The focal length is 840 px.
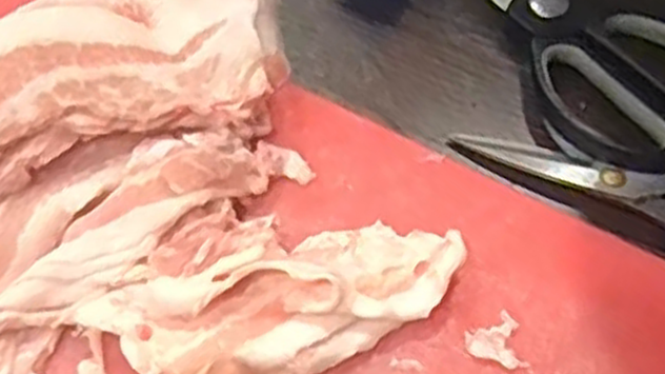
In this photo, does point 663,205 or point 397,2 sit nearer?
point 663,205

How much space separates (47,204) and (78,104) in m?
0.042

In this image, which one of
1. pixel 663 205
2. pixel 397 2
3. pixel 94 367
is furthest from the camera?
pixel 397 2

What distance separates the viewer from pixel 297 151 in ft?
1.225

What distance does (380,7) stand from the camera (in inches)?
17.28

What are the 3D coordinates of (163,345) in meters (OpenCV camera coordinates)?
(-0.062, 0.058, 0.308)

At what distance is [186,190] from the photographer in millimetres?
331

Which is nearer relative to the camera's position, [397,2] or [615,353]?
[615,353]

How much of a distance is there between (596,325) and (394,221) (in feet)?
0.297

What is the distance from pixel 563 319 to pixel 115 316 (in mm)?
173

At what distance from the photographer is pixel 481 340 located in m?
0.323

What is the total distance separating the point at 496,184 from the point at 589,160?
0.045 meters

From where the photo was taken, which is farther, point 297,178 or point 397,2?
point 397,2

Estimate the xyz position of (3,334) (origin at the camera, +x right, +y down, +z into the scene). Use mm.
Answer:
(-124, 55, 313)

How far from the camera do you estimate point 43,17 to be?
35.4 cm

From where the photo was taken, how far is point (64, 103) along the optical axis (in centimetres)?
33.9

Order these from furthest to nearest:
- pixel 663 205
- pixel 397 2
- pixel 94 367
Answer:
pixel 397 2, pixel 663 205, pixel 94 367

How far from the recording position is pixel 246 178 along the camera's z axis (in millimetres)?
351

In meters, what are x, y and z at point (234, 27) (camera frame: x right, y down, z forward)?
(-0.042, -0.067, 0.359)

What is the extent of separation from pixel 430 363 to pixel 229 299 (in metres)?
0.081

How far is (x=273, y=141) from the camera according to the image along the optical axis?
0.376 m

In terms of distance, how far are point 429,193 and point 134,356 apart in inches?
5.58

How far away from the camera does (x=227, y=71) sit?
1.177 ft
